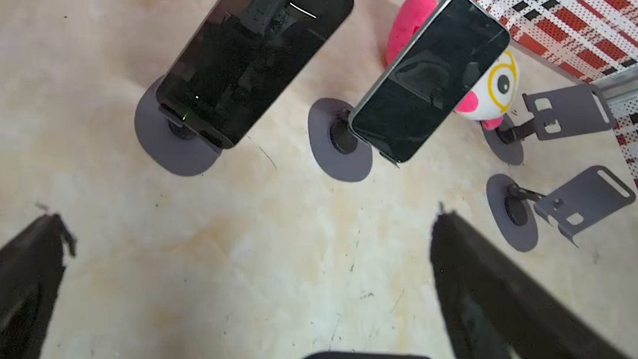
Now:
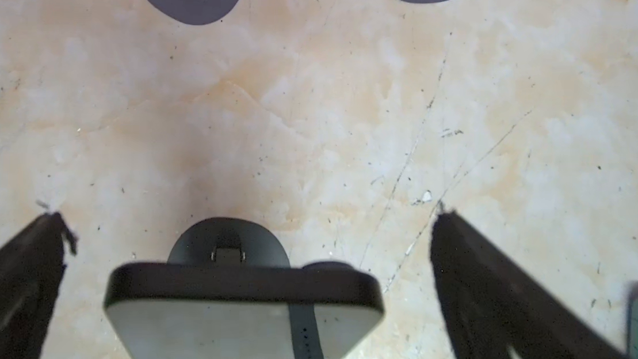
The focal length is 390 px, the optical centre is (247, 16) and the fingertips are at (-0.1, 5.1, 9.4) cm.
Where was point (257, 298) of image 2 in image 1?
out of view
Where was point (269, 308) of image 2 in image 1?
out of view
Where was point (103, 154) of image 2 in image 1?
[78, 308]
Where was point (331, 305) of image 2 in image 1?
out of view
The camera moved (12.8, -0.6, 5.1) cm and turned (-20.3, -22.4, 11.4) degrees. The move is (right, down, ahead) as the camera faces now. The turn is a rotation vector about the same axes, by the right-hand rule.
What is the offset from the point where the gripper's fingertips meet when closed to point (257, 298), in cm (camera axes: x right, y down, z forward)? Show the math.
In image 1: out of view, so can't triangulate
Depth ≈ 9.0 cm
Right of the camera ≈ 0.2 cm
Down from the camera ≈ 6.1 cm
Offset = (right, down, depth) - fingertips = (0.2, 6.1, 9.0) - (-0.1, 5.1, 9.4) = (0.3, 1.0, -0.4) cm
Would the fingertips close on that exact spot? yes
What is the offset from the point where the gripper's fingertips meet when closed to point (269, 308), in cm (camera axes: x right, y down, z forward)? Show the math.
In image 1: out of view, so can't triangulate
Depth ≈ 9.1 cm
Right of the camera ≈ 0.5 cm
Down from the camera ≈ 6.4 cm
Offset = (right, down, depth) - fingertips = (0.5, 6.4, 9.1) - (-0.1, 5.1, 9.4) = (0.6, 1.3, -0.3) cm
Would the fingertips close on that exact spot? maybe
